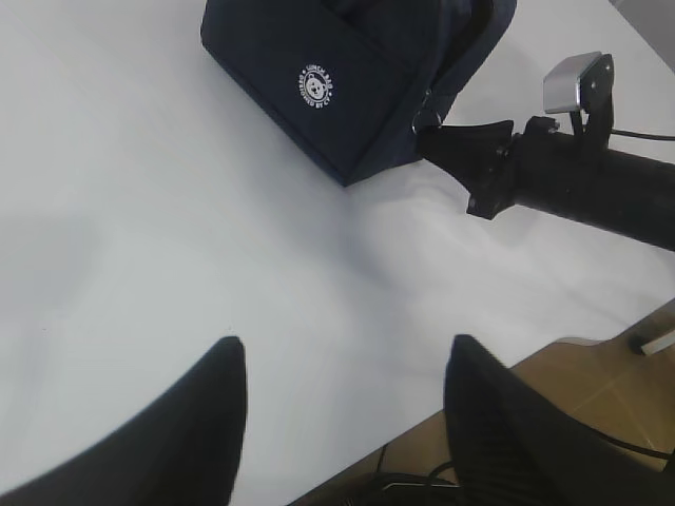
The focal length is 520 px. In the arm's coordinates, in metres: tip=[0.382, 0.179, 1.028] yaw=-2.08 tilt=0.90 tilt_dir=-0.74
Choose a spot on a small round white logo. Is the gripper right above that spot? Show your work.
Small round white logo: at (314, 83)
Where the gripper would land: (228, 467)
Error right in the picture ≈ 0.029 m
Error up in the picture ≈ 0.267 m
Picture right, in the arm's axes = (cos(yaw), sin(yaw)) = (cos(-2.08), sin(-2.08)) = (-0.487, -0.873)
Picture up, in the arm's axes = (-sin(yaw), cos(yaw)) = (0.873, -0.487)
Move = error right * picture right + error up * picture up = 0.029 * (-0.487, -0.873) + 0.267 * (0.873, -0.487) = (0.219, -0.155) m
New position = tip + move = (0.382, 0.179) + (0.219, -0.155) = (0.601, 0.024) m
Length of the move = sqrt(0.219^2 + (-0.155)^2) = 0.268 m
Lined up (within 0.02 m)? 0.268 >= 0.02, so no
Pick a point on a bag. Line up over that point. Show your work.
Bag: at (352, 76)
Where the gripper would land: (228, 467)
Error right in the picture ≈ 0.049 m
Error up in the picture ≈ 0.251 m
Picture right, in the arm's axes = (cos(yaw), sin(yaw)) = (cos(-2.08), sin(-2.08)) = (-0.487, -0.873)
Picture up, in the arm's axes = (-sin(yaw), cos(yaw)) = (0.873, -0.487)
Move = error right * picture right + error up * picture up = 0.049 * (-0.487, -0.873) + 0.251 * (0.873, -0.487) = (0.195, -0.165) m
New position = tip + move = (0.382, 0.179) + (0.195, -0.165) = (0.577, 0.014) m
Length of the move = sqrt(0.195^2 + (-0.165)^2) = 0.255 m
Lined up already (within 0.02 m)? 0.255 >= 0.02, so no
